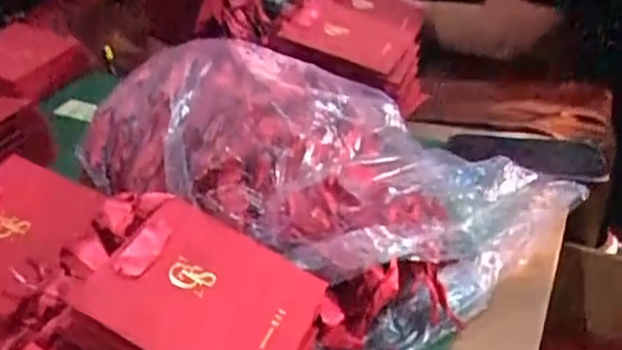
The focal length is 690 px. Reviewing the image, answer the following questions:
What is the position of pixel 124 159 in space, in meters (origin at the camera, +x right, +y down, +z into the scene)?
(-0.183, -0.015, 0.672)

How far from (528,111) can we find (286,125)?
1.193 feet

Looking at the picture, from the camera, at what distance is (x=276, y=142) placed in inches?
22.28

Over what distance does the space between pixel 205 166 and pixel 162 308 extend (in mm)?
155

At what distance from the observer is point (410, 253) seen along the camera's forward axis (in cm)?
54.4

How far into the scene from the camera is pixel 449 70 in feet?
3.339

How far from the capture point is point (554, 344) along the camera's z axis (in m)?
0.784

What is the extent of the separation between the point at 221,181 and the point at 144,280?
132 mm

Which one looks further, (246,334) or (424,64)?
(424,64)

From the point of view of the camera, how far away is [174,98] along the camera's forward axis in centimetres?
65.3

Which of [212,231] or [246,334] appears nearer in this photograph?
[246,334]

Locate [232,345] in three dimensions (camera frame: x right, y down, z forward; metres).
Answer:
(-0.051, 0.112, 0.450)

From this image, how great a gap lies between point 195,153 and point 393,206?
0.174 m

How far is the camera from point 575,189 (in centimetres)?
60.5

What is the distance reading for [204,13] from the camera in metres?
1.208

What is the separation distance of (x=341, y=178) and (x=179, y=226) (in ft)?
0.450

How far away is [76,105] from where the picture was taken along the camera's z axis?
0.964 metres

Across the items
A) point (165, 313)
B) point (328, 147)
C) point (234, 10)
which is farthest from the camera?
point (234, 10)

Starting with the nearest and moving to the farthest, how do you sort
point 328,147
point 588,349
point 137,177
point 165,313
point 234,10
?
point 165,313
point 328,147
point 137,177
point 588,349
point 234,10

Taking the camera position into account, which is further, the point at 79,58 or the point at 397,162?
the point at 79,58

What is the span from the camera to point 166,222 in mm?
500

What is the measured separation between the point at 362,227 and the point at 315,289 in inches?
2.41

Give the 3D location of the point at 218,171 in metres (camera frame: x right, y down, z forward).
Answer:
(-0.076, -0.003, 0.565)
